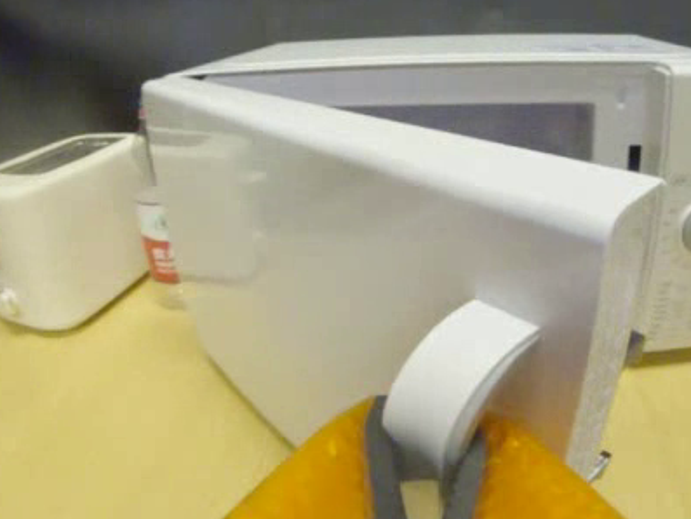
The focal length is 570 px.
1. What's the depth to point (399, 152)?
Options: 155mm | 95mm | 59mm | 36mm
155mm
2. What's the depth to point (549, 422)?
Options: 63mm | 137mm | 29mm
137mm
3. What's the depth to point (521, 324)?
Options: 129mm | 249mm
129mm
